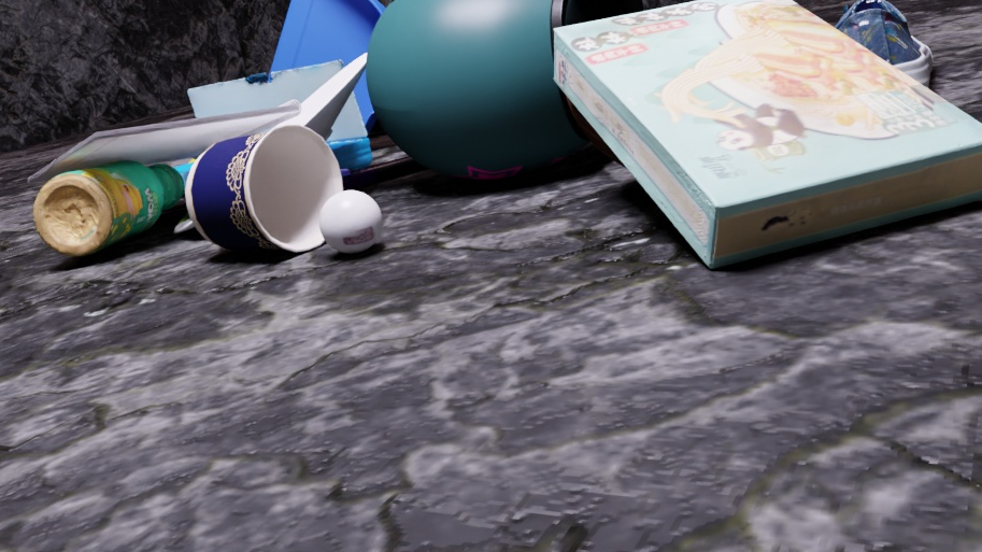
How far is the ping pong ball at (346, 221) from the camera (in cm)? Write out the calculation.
Opposite edges: (350, 189), (350, 254)
Physical span ≈ 4.1 cm
Span in the image = 254 - 189 = 65 px
Focal length ≈ 990 px
Depth = focal length * physical span / span in the image = 990 * 4.1 / 65 = 62.4 cm
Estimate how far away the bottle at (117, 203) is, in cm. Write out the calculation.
Opposite edges: (34, 220), (182, 195)
Physical span ≈ 13.3 cm
Span in the image = sqrt((182 - 34)^2 + (220 - 195)^2) = 150 px
Depth = focal length * physical span / span in the image = 990 * 13.3 / 150 = 87.8 cm
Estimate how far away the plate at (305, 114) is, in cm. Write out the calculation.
Opposite edges: (174, 233), (365, 55)
Physical span ≈ 22.8 cm
Span in the image = sqrt((365 - 174)^2 + (233 - 55)^2) = 261 px
Depth = focal length * physical span / span in the image = 990 * 22.8 / 261 = 86.5 cm
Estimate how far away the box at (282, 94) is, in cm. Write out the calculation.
Opposite edges: (187, 95), (343, 68)
Physical span ≈ 16.5 cm
Span in the image = sqrt((343 - 187)^2 + (95 - 68)^2) = 158 px
Depth = focal length * physical span / span in the image = 990 * 16.5 / 158 = 103.4 cm
